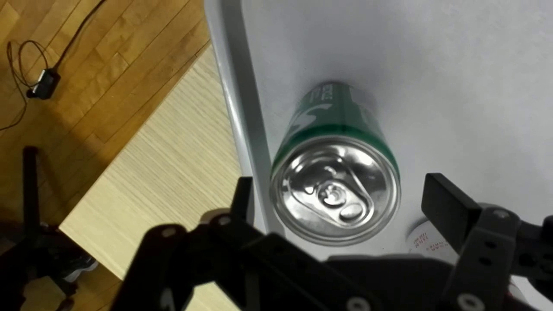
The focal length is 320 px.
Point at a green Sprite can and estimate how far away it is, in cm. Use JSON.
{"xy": [335, 191], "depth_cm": 12.8}
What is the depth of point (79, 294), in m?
1.519
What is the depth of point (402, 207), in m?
0.242
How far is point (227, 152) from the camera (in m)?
0.253
